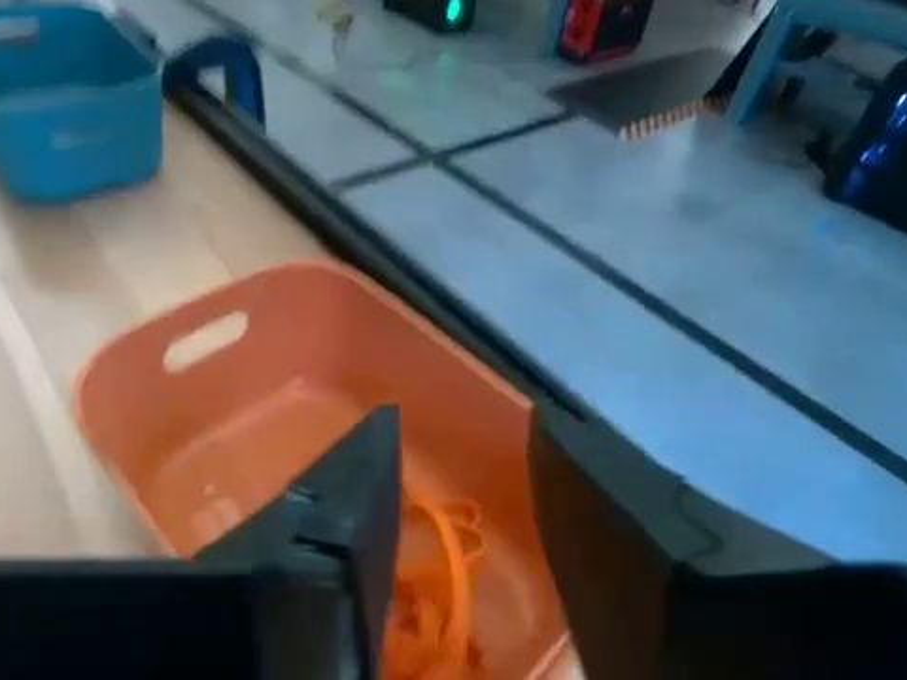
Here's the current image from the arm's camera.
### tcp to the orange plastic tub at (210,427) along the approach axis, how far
4.5 inches.

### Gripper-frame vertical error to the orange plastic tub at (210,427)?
You'd move 2.3 inches down.

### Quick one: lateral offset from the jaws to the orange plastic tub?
It's 3.3 inches left.

